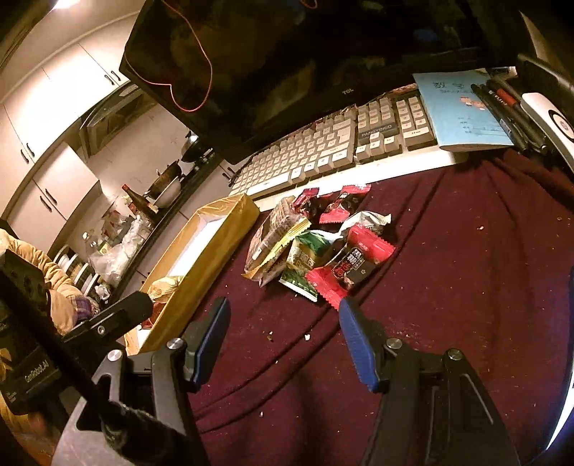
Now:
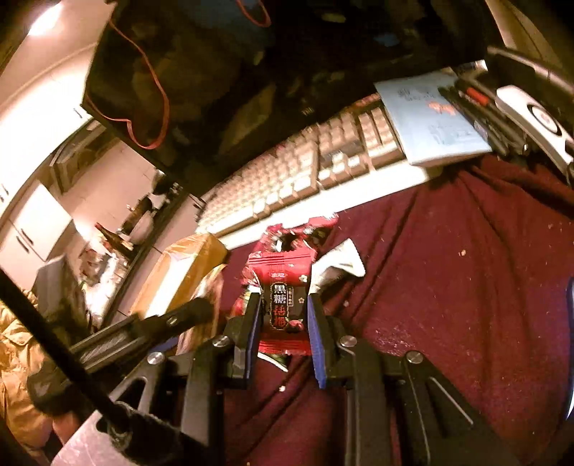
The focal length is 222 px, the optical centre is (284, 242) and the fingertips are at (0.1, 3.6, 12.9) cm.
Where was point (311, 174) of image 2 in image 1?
[348, 147]
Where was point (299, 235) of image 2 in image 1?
[335, 199]
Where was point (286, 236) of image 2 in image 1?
[320, 200]
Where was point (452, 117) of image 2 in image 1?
[481, 112]
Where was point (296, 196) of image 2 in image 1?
[332, 167]
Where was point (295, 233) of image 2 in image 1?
[329, 198]
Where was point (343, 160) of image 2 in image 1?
[379, 138]
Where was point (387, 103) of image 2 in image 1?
[423, 93]
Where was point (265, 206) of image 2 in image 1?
[301, 173]
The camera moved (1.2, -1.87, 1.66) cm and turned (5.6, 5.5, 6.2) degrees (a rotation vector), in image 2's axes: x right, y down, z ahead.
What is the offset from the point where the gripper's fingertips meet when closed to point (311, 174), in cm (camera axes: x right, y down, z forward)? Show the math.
Same point in image 1: (348, 147)
Lens distortion: small
Corrected for the turn = (348, 147) rotated by (-5.6, -5.5, -6.2) degrees = (315, 168)
Shift in y = 168 − 174 = -6 px, too small to triangulate
Depth by eye ≈ 25.4 cm
Right of the camera ≈ 3.3 cm
Down from the camera ≈ -8.2 cm
From the fingertips = (right, down, depth) − fingertips = (3.3, -8.2, 25.4) − (0.1, 3.6, 12.9) = (3.2, -11.8, 12.5) cm
Would the fingertips close on that exact spot? no
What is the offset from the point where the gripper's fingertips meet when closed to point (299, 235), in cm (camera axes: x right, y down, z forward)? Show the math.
Same point in image 1: (335, 199)
Lens distortion: too large to triangulate
Depth by eye ≈ 20.9 cm
Right of the camera = (x − centre x) × depth ÷ focal length = (299 − 284) × 20.9 ÷ 222 = 1.4 cm
Down from the camera = (y − centre y) × depth ÷ focal length = (235 − 242) × 20.9 ÷ 222 = -0.7 cm
From the fingertips = (right, down, depth) − fingertips = (1.4, -0.7, 20.9) − (0.1, 3.6, 12.9) = (1.3, -4.3, 8.0) cm
Would the fingertips close on that exact spot? no
